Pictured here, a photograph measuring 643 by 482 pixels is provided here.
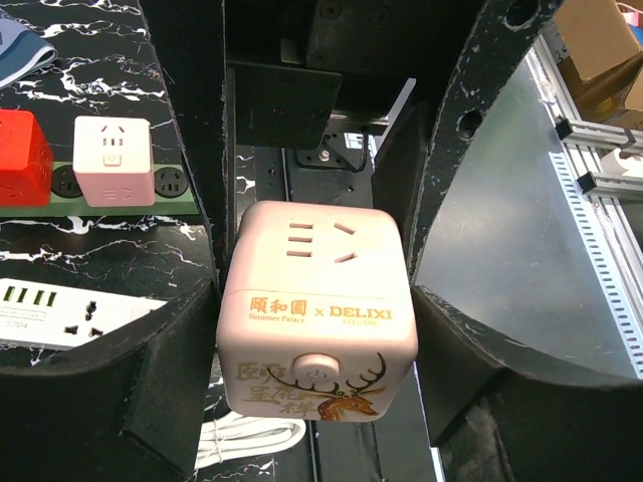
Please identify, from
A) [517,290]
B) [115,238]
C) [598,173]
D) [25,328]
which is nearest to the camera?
[25,328]

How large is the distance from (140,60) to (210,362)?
20.76 inches

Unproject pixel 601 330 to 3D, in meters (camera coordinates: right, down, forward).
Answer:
(0.391, 0.121, 0.544)

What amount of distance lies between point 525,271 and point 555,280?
50 mm

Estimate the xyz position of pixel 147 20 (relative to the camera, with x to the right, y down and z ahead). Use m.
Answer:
(-0.042, -0.053, 0.092)

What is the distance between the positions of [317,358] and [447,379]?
4.5 cm

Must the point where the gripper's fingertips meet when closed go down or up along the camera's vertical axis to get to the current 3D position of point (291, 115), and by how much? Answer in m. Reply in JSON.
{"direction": "up", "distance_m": 0.069}

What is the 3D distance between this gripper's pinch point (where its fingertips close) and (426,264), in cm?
37.0

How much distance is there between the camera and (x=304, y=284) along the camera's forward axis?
4.44 inches

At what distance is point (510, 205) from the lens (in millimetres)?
588

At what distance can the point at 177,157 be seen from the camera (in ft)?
1.481

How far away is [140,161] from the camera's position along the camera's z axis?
0.338m

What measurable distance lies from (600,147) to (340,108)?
2.516ft

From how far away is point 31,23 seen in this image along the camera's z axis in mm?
461

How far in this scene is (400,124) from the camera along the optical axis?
0.478 ft

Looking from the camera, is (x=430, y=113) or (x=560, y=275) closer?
(x=430, y=113)

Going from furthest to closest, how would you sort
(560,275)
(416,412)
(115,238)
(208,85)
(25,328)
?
(560,275) → (115,238) → (25,328) → (208,85) → (416,412)

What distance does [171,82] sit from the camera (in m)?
0.102

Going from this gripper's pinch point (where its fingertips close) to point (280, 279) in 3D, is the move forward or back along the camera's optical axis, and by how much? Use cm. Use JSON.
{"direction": "back", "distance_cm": 3.6}

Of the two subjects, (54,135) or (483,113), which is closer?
(483,113)

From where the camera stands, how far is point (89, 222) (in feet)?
1.286

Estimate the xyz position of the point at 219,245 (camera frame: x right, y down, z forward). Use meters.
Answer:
(-0.034, 0.000, 0.128)

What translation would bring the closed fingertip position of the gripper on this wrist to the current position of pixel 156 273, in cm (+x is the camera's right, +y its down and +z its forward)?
(-16.6, 1.0, 24.3)

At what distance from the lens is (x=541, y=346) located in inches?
19.68

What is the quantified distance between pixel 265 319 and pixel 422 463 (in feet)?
0.168

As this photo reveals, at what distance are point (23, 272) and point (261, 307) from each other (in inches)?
14.17

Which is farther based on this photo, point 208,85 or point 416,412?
point 208,85
